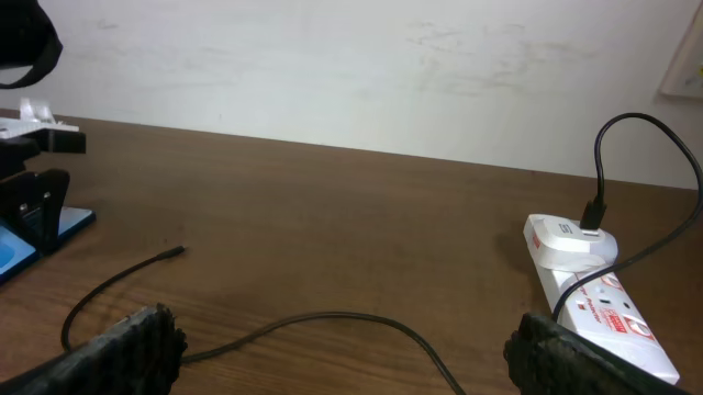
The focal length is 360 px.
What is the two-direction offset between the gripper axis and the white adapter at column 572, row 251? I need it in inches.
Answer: Right 8.0 inches; down 4.2 inches
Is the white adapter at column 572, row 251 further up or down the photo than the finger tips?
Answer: Up
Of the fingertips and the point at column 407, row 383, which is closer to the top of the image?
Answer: The fingertips
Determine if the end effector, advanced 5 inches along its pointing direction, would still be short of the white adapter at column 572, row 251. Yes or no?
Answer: Yes
